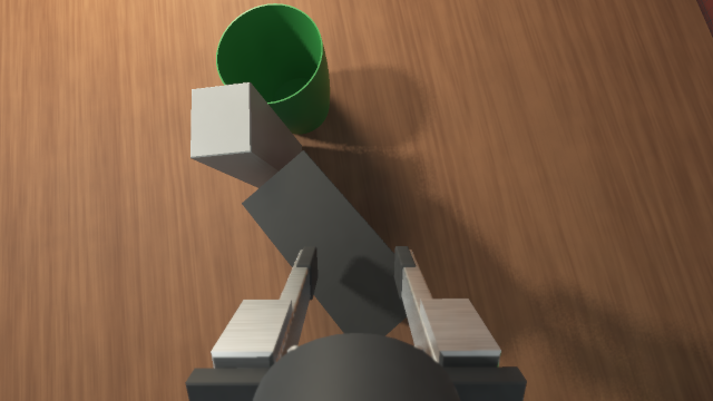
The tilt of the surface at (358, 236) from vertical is 90°.
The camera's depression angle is 80°.
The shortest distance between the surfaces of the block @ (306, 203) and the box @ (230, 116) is 0.016 meters.
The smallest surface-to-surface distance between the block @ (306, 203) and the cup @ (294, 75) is 0.055 meters.
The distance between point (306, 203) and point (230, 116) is 0.081 meters.
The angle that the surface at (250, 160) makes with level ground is 90°.
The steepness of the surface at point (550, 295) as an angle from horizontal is 0°.
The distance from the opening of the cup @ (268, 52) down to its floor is 0.093 meters.
